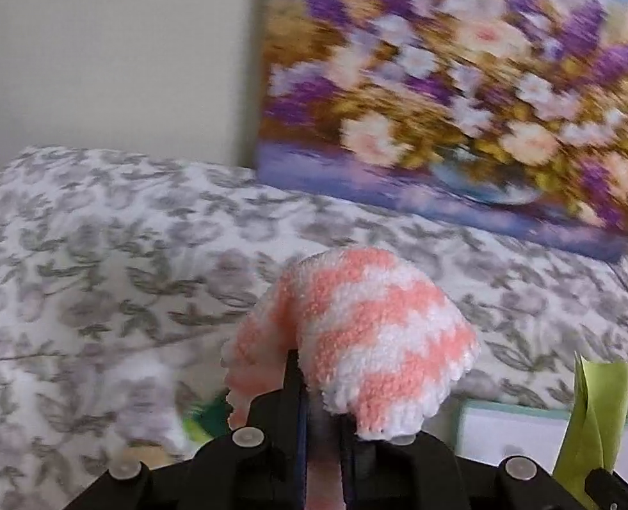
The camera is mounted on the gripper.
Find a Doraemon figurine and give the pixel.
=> No Doraemon figurine in this image.
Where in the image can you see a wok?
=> Wok not visible.
Depth of the spot at (591, 283) from the viewer?
=> 18.4 in.
Locate a fluffy pink-and-white cloth with one point.
=> (369, 339)
Looking at this photo, what's the depth of the flower painting near (471, 75)?
=> 15.8 in.
